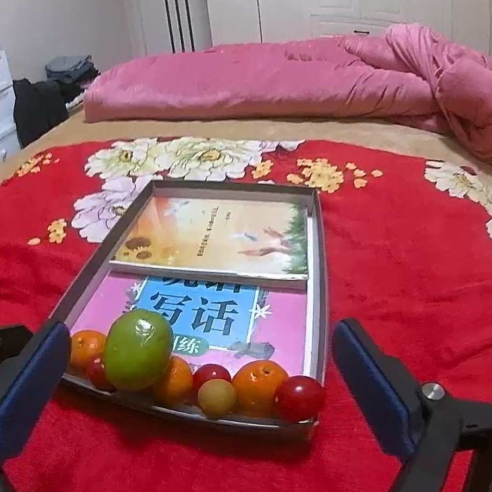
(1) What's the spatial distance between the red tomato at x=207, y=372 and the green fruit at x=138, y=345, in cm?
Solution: 5.8 centimetres
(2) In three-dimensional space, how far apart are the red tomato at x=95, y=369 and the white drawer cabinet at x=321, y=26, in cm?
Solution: 268.5 centimetres
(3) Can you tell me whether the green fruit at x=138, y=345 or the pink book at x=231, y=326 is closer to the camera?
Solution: the green fruit
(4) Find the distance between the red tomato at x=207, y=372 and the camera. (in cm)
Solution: 21.6 centimetres
